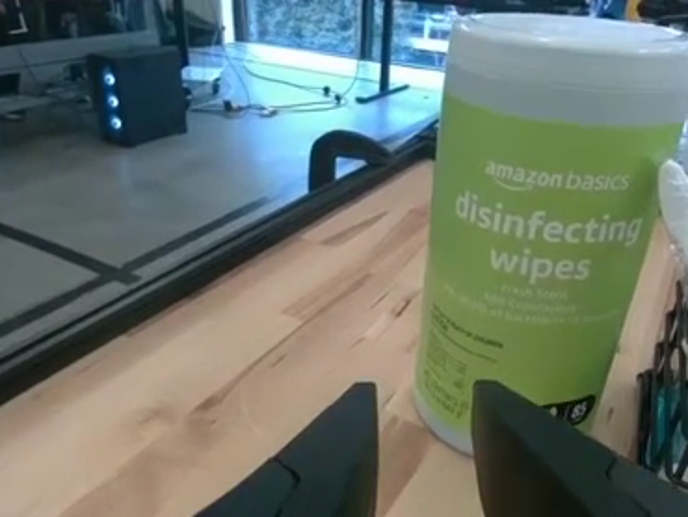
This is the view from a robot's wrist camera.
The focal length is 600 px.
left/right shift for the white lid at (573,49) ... Right by 0.062 m.
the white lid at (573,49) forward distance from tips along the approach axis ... 0.143 m.
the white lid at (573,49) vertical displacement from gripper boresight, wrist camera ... Up by 0.067 m.
